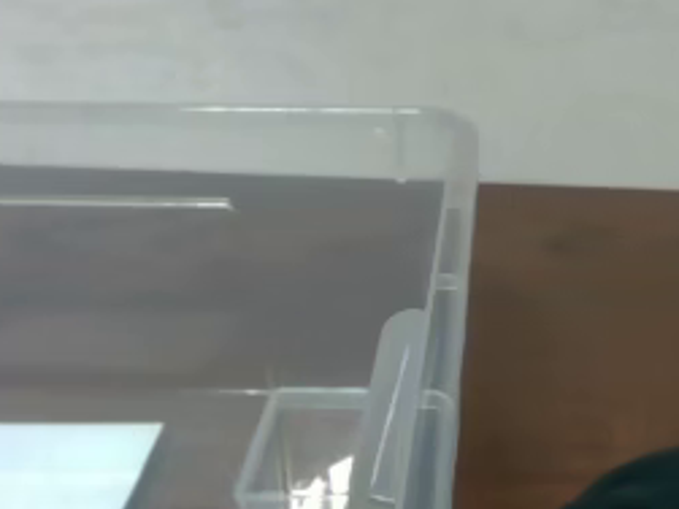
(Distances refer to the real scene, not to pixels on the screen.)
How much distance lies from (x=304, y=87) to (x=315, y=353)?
25.8 cm

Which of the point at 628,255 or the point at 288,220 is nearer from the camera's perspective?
the point at 288,220

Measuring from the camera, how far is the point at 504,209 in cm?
57.5

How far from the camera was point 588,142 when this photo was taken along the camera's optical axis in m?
0.570

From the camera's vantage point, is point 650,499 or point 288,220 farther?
point 288,220

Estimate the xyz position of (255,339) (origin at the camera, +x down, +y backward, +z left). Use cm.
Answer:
(3.7, -38.9, 3.4)

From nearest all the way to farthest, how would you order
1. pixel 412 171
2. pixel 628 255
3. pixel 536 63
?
pixel 412 171
pixel 628 255
pixel 536 63

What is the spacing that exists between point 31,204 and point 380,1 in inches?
10.58

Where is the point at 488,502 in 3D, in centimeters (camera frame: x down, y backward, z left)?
(9.8, -34.0, -5.9)

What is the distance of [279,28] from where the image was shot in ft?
1.908

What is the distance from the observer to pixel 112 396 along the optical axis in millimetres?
407

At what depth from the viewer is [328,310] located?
37.6cm

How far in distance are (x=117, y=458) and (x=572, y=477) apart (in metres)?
0.183

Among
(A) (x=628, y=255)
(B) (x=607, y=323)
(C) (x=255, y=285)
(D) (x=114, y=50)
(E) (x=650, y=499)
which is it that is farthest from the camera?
(D) (x=114, y=50)

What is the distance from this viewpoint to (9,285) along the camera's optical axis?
1.315 ft

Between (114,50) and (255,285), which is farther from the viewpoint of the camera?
(114,50)

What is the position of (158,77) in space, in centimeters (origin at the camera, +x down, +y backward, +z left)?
(-11.5, -61.8, 11.4)

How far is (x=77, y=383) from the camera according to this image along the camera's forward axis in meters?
0.417

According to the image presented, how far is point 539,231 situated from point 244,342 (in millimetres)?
231

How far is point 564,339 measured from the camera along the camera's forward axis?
0.436 meters

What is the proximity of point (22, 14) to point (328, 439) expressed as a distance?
39.1 cm

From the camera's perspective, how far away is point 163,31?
0.602m

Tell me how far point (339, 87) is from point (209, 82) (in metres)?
0.086
